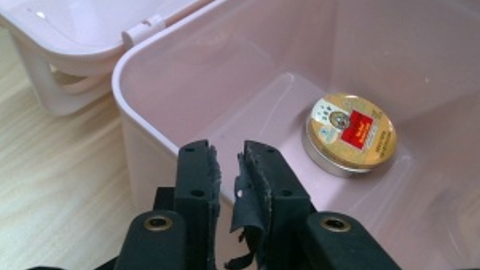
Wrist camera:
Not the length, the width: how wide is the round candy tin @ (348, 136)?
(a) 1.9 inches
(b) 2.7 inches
(b) 2.7 inches
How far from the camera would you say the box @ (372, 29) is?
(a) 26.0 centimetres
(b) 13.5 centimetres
(a) 26.0 centimetres
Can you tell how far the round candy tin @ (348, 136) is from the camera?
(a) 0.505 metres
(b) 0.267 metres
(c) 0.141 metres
(b) 0.267 metres
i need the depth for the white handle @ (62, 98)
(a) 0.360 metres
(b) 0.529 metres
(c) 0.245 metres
(c) 0.245 metres
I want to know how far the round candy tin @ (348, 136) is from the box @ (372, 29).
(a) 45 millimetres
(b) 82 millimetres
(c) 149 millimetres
(b) 82 millimetres
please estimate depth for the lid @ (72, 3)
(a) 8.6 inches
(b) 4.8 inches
(a) 8.6 inches
